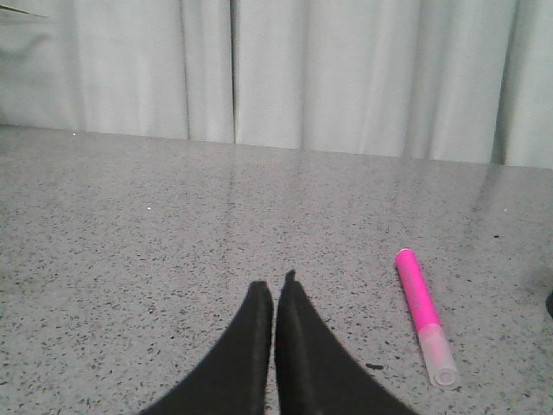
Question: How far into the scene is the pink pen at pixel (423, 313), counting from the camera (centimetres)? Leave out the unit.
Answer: 26.4

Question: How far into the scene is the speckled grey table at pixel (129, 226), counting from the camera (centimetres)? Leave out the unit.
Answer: 37.6

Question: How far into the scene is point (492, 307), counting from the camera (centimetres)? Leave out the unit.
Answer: 29.7

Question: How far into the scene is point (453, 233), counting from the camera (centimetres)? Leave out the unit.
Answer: 40.6

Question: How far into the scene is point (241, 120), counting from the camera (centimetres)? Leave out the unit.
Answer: 65.9

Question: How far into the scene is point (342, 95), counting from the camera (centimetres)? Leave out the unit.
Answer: 65.6

